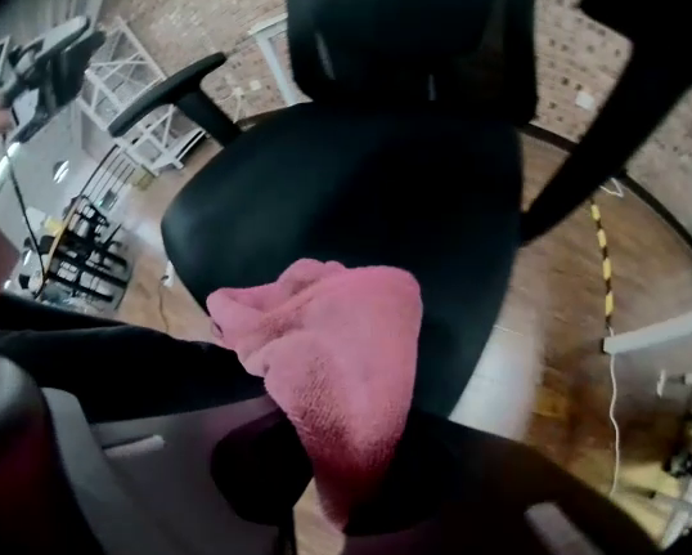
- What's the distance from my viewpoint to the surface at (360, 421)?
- 2.5 in.
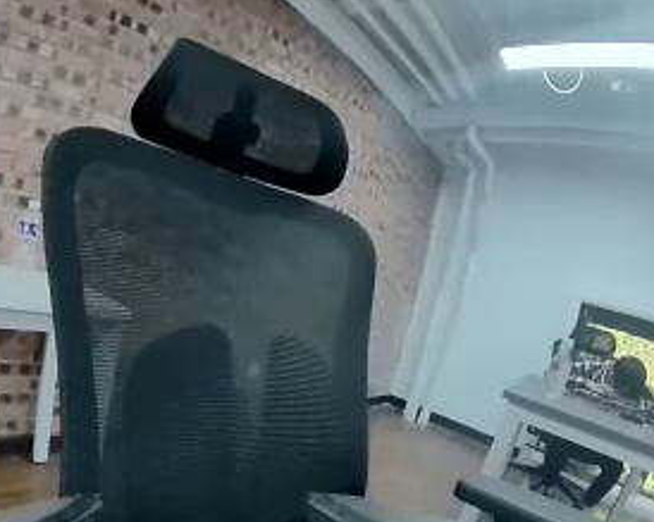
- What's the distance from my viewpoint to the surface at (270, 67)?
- 69.7 in.
